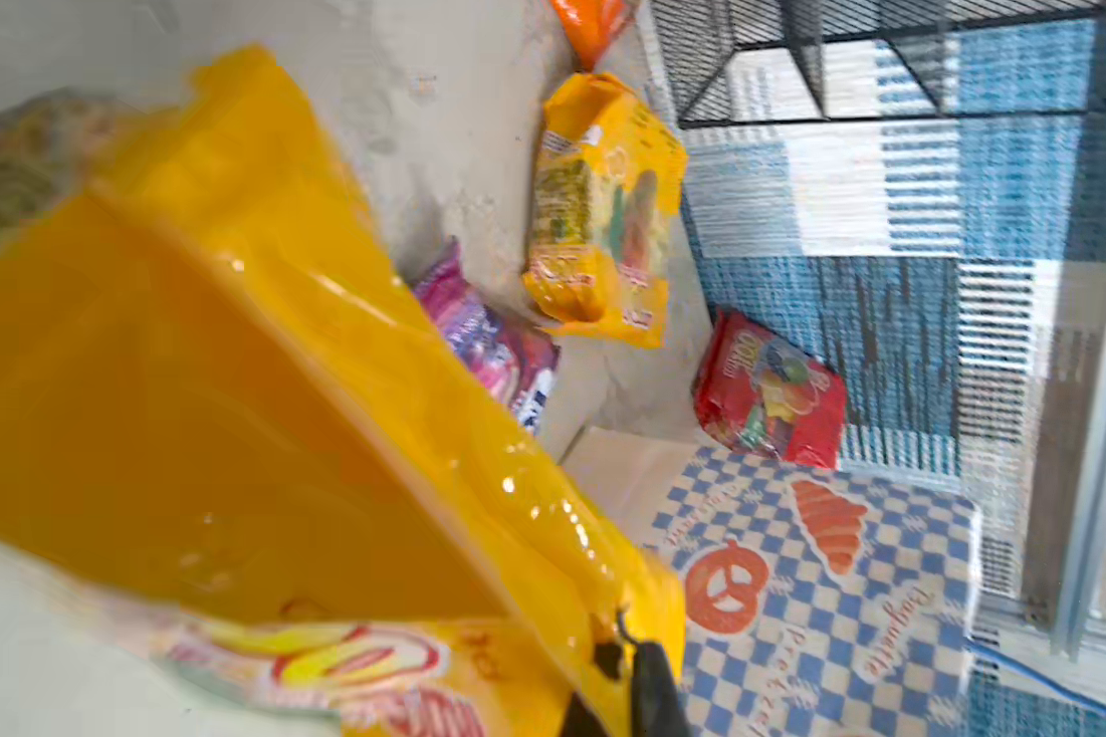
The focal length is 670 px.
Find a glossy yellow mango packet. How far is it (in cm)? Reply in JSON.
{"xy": [612, 158], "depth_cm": 46.4}
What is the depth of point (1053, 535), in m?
0.813
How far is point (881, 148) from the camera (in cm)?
59.6
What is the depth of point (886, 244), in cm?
65.8
